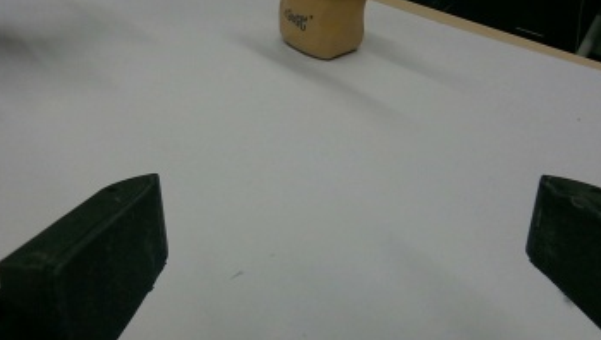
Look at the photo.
Prompt: Depth-wise, which is further back, pixel (57, 119) or pixel (213, 203)?
Response: Pixel (57, 119) is further.

Prompt: What is the depth value of pixel (407, 222)?
Response: About 201 millimeters from the camera.

Prompt: What is the distance between the camera and pixel (536, 129)?
Response: It's roughly 268 millimeters from the lens.

